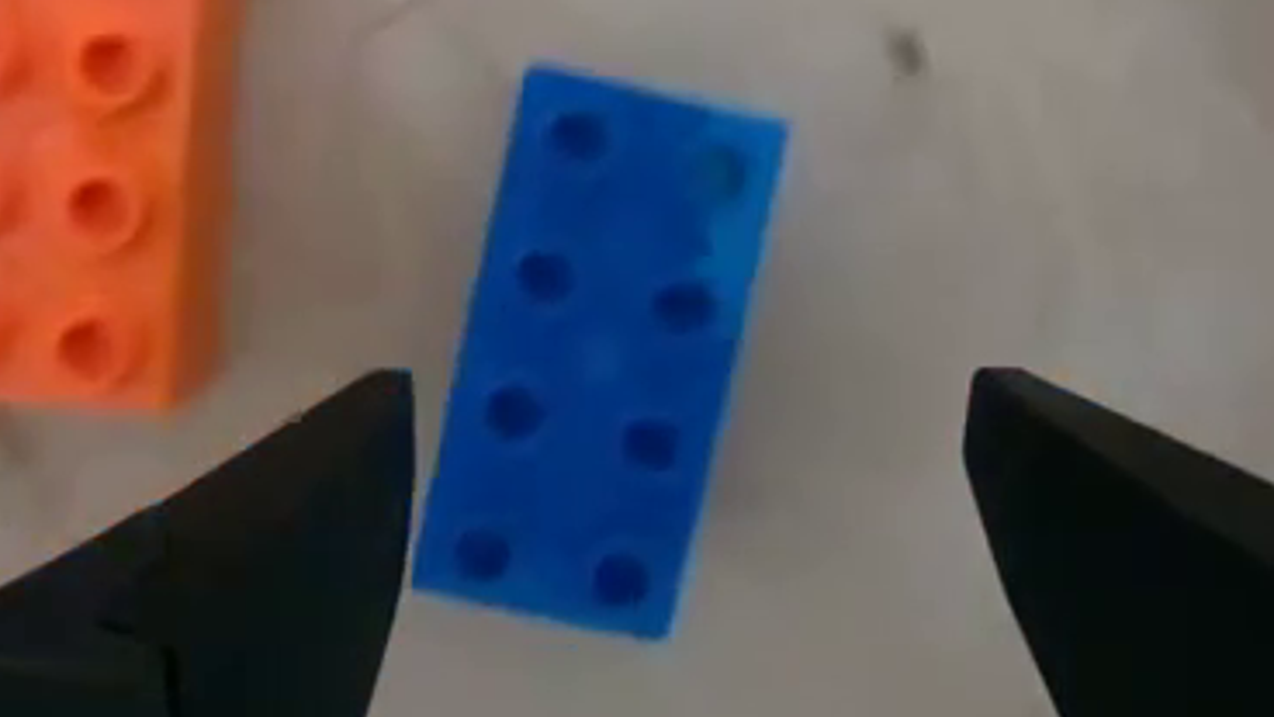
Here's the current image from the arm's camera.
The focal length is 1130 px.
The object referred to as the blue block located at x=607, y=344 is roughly 0.058 m long.
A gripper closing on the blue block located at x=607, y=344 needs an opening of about 0.030 m.
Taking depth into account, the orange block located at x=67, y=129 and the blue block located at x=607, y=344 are 0.063 m apart.
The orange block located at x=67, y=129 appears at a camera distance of 0.122 m.
